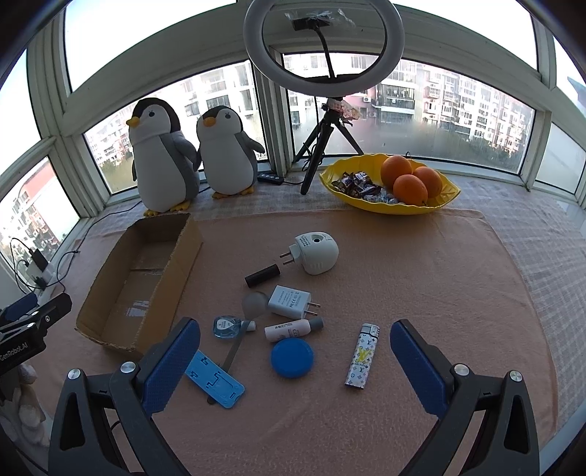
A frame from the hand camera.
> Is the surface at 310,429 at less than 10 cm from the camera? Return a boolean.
False
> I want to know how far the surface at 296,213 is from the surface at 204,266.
Roughly 20.1 cm
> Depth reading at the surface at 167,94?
Roughly 40.8 cm
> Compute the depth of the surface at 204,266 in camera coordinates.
Roughly 37.1 cm
